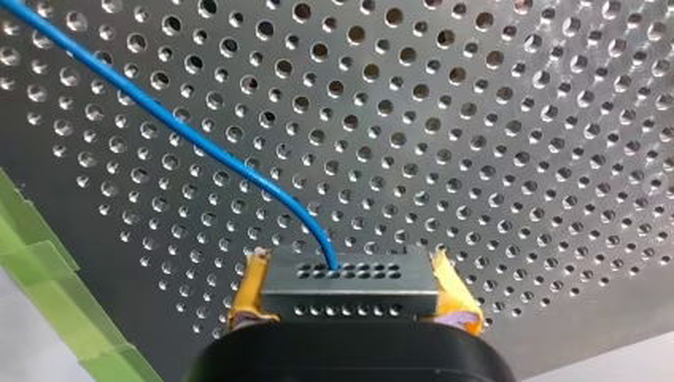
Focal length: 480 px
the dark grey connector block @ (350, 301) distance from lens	107 mm
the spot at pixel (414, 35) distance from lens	240 mm
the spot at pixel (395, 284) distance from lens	108 mm
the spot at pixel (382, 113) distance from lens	260 mm
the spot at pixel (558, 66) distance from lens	250 mm
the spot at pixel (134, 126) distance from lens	256 mm
